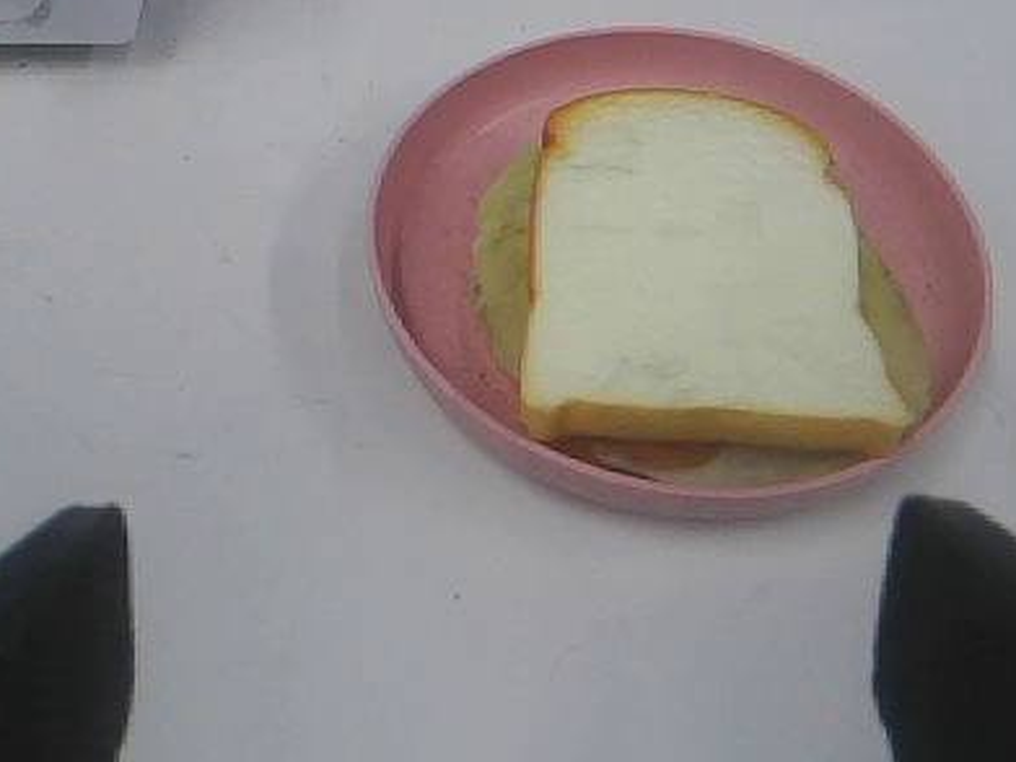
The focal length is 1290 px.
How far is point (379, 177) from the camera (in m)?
0.443
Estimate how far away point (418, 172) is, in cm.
46.7
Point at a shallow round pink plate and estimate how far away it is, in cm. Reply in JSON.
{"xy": [465, 138], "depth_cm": 48.5}
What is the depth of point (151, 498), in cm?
39.7
